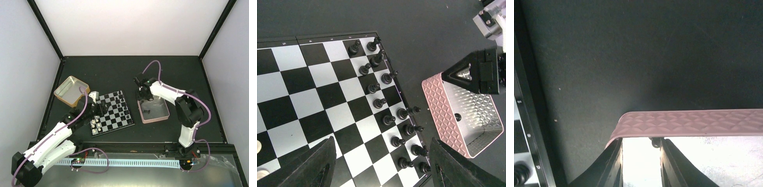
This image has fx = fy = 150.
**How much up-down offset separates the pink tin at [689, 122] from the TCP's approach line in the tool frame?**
10 mm up.

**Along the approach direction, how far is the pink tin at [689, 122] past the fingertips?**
I'd say 12 mm.

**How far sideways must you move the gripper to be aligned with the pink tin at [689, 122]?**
Roughly 32 mm to the right for the pink tin at [689, 122].

